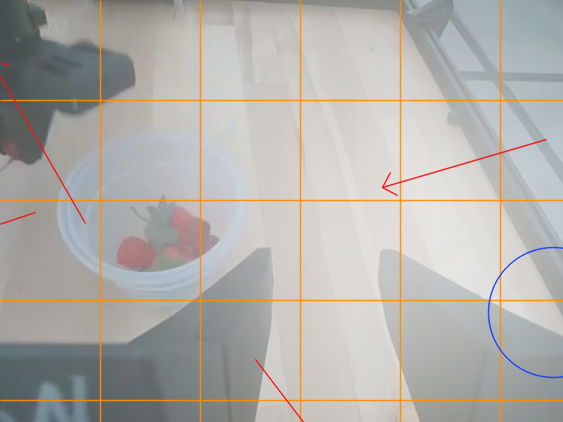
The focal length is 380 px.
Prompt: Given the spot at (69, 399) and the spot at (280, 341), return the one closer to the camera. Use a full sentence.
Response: Between the spot at (69, 399) and the spot at (280, 341), the one closer to the camera is the spot at (69, 399).

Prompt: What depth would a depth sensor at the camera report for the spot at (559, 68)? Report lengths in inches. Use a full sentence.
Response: The camera sees the spot at (559, 68) at a depth of 88 inches.

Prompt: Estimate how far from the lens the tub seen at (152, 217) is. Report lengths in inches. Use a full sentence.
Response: The depth of the tub seen at (152, 217) is 11 inches.

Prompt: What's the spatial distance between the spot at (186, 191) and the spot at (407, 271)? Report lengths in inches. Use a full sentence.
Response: The Euclidean distance from the spot at (186, 191) to the spot at (407, 271) measures 9 inches.

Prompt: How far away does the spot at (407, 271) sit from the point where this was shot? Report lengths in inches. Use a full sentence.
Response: The depth of the spot at (407, 271) is 3 inches.

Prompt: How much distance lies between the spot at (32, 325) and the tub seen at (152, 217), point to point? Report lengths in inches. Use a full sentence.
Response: The real-world distance between the spot at (32, 325) and the tub seen at (152, 217) is approximately 4 inches.

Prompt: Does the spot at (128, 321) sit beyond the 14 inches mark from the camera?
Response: Nope.

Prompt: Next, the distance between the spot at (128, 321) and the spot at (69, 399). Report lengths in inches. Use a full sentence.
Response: A string stretched from the spot at (128, 321) to the spot at (69, 399) would measure 10 inches.

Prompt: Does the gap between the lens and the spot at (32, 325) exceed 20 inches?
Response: Nope.

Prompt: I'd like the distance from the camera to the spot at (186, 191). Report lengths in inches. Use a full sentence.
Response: From the lens, the spot at (186, 191) is about 11 inches away.

